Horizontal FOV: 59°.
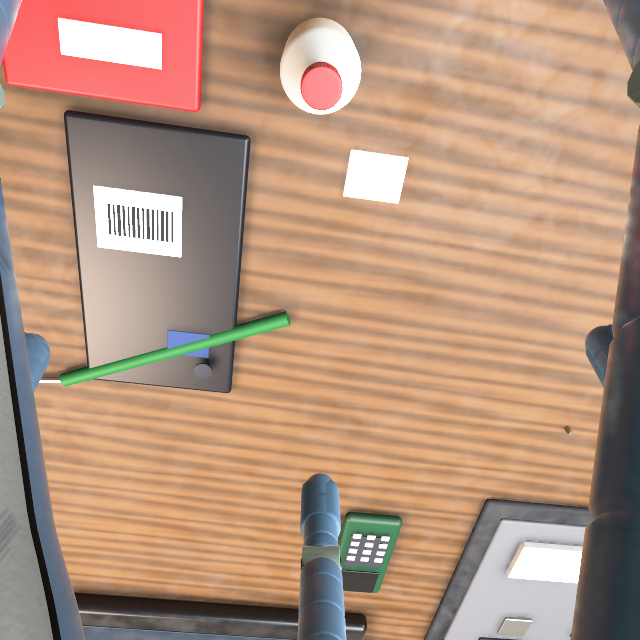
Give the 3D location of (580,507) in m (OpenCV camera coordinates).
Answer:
(0.396, 0.285, 0.864)

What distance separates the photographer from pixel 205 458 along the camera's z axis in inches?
31.76

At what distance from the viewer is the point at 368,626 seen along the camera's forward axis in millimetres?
1043

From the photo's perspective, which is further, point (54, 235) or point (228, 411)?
point (228, 411)

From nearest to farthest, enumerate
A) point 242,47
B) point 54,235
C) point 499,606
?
point 242,47 → point 54,235 → point 499,606

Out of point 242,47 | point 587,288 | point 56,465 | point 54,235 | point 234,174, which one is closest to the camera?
point 242,47

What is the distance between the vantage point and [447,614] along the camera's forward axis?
100.3cm

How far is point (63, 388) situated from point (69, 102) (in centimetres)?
36.4

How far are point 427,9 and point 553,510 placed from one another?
0.711 m

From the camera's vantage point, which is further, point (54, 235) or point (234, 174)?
point (54, 235)

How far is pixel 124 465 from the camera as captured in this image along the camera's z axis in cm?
81.3

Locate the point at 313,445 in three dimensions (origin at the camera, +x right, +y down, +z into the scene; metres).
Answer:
(-0.009, 0.176, 0.795)

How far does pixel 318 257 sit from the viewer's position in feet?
2.095

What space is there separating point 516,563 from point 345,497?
11.73 inches

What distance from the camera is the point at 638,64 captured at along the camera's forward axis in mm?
70

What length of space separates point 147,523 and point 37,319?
1.253 feet

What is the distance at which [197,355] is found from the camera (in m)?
0.693

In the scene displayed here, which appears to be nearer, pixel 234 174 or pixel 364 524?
pixel 234 174

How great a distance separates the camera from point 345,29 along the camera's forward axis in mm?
515

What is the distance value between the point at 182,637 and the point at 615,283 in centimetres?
89.5

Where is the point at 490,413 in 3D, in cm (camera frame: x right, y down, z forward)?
(23.0, 12.6, 76.6)

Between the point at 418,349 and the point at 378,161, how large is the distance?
0.245 m

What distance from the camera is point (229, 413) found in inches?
29.99
